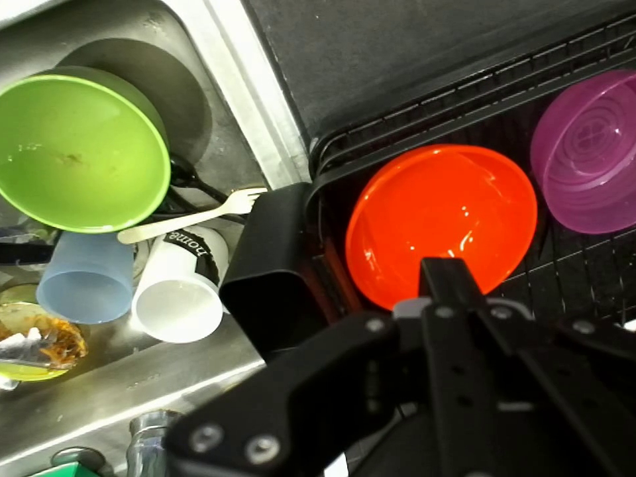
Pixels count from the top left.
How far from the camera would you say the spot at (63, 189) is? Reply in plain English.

I'd say 48.5 centimetres.

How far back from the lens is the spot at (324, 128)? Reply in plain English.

The spot at (324, 128) sits about 36.7 centimetres away.

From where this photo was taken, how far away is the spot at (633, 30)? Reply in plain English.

Somewhere near 28.7 centimetres.

